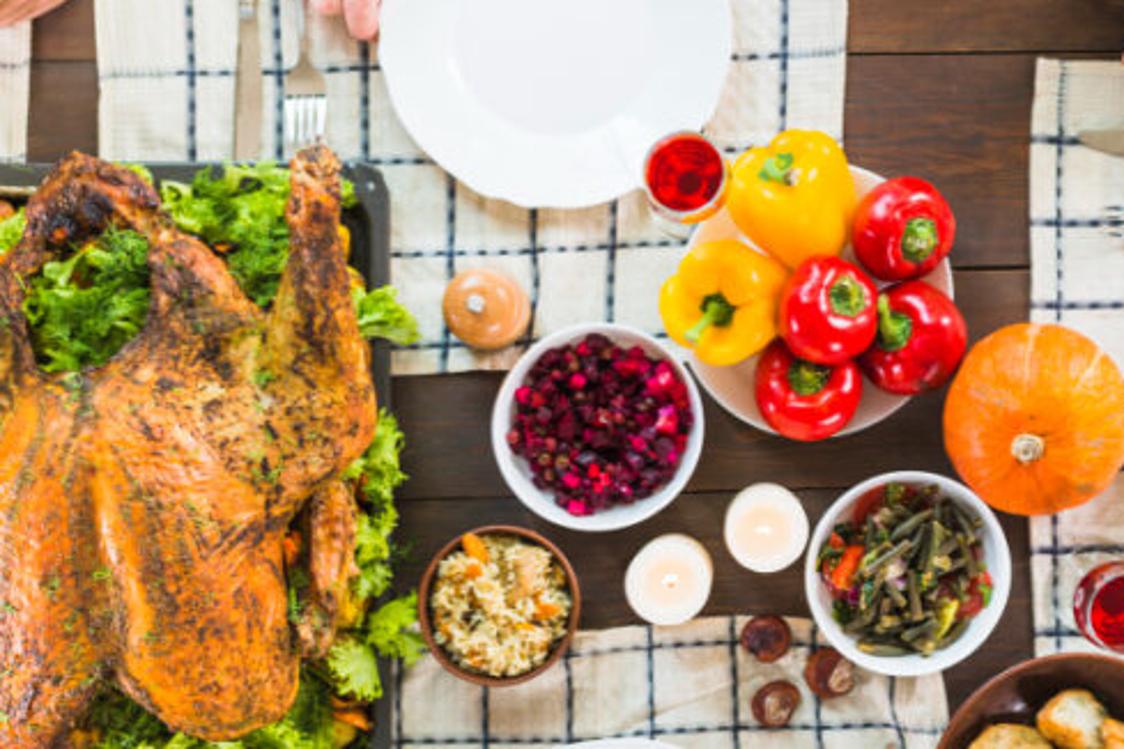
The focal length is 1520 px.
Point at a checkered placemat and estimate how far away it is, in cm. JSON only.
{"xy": [428, 210], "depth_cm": 110.0}
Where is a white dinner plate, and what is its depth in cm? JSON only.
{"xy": [552, 33], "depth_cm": 109.1}
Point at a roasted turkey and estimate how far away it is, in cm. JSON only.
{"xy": [113, 481], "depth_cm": 92.2}
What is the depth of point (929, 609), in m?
1.032
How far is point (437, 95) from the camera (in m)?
1.082
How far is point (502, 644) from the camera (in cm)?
103.4
